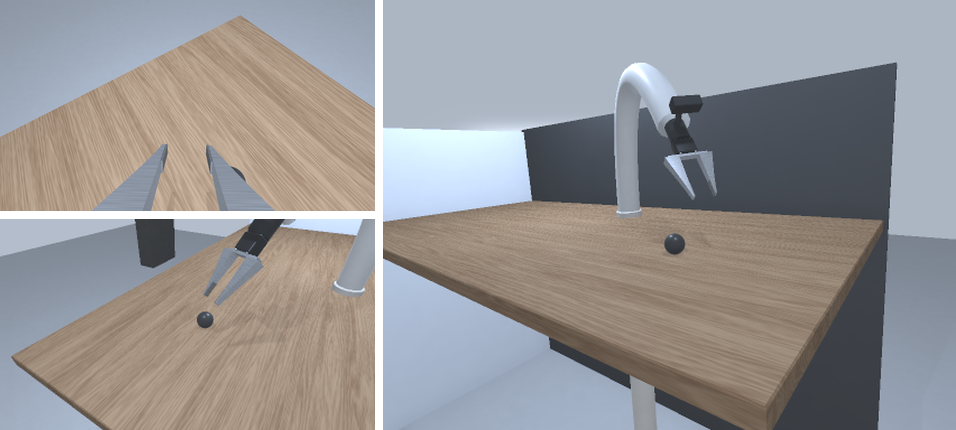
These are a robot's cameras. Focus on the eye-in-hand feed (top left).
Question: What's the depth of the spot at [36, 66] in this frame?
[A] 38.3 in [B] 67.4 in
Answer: B

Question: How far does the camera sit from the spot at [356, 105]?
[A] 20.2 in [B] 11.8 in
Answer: B

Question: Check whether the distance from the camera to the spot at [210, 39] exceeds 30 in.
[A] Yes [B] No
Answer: B

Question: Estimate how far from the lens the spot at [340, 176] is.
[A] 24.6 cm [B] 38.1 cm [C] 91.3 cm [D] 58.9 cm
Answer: A

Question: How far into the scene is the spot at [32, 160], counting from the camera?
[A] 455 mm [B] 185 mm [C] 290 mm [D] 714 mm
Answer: C

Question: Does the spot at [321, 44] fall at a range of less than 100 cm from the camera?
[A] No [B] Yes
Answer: A

